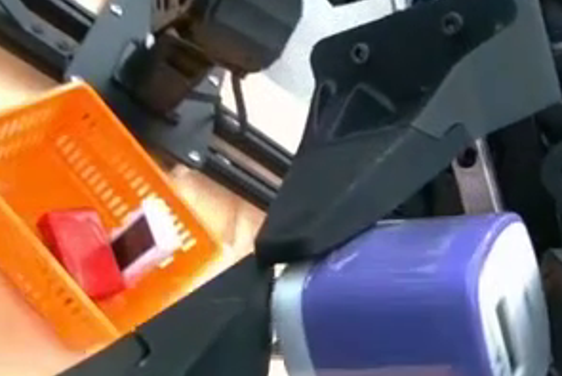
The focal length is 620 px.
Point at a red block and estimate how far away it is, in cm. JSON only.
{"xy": [75, 235], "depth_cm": 39.0}
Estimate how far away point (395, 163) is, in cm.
10.9
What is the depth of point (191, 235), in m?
0.421
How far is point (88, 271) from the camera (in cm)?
38.6
